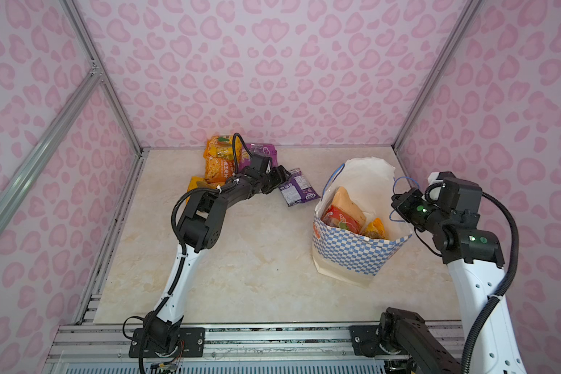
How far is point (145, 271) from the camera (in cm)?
88.0
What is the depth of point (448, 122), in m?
0.96
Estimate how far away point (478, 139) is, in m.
0.85
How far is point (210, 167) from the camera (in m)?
1.07
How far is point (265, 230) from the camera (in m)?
0.97
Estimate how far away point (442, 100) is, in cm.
98.4
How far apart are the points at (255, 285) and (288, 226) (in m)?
0.24
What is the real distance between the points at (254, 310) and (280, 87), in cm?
77.8
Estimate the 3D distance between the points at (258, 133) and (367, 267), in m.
0.70
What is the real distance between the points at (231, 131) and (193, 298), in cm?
67.9
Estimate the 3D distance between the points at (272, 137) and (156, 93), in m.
0.52
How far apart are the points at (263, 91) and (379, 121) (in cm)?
52.4
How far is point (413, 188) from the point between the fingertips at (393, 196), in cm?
10.9
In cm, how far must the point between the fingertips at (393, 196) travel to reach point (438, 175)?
12.0
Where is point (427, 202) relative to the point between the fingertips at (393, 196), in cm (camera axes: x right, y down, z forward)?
1.1, 0.2, -12.3
